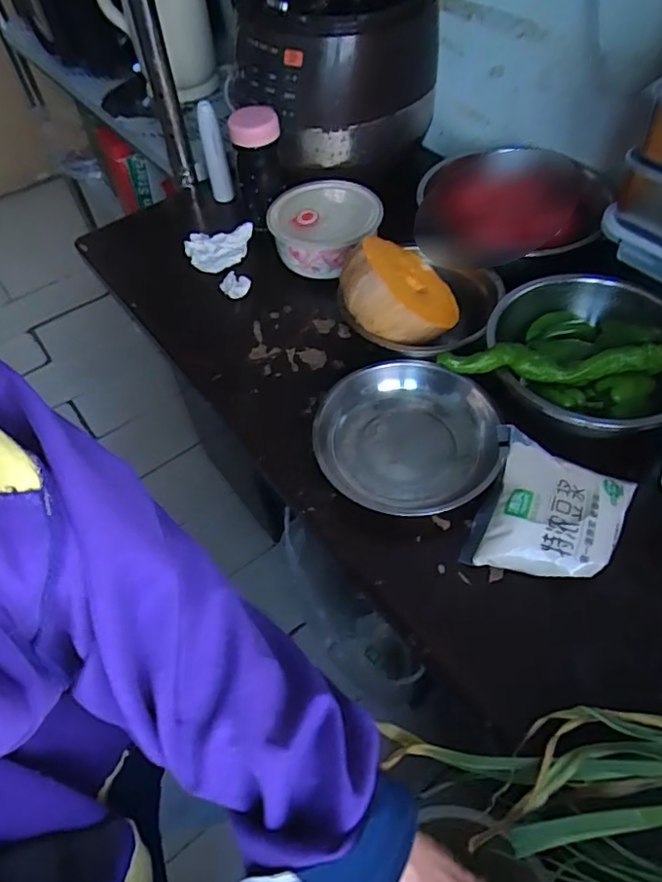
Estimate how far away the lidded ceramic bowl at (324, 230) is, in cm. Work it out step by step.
Endpoints: (266, 217), (383, 217)
Actual size ~ 16.4 cm
Apparent size = 383 - 266 = 117 px
Focal length ~ 560 px
Distance = focal length * actual size / apparent size = 560 * 16.4 / 117 = 78.5 cm
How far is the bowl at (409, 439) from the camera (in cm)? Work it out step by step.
Endpoints: (311, 438), (507, 438)
Actual size ~ 20.8 cm
Apparent size = 507 - 311 = 196 px
Distance = focal length * actual size / apparent size = 560 * 20.8 / 196 = 59.4 cm
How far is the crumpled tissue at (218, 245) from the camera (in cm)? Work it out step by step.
Endpoints: (183, 248), (252, 233)
Actual size ~ 10.3 cm
Apparent size = sqrt((252 - 183)**2 + (248 - 233)**2) = 71 px
Distance = focal length * actual size / apparent size = 560 * 10.3 / 71 = 81.2 cm
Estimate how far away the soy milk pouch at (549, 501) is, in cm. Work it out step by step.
Endpoints: (479, 510), (613, 553)
Actual size ~ 13.2 cm
Apparent size = sqrt((613 - 479)**2 + (553 - 510)**2) = 141 px
Distance = focal length * actual size / apparent size = 560 * 13.2 / 141 = 52.4 cm
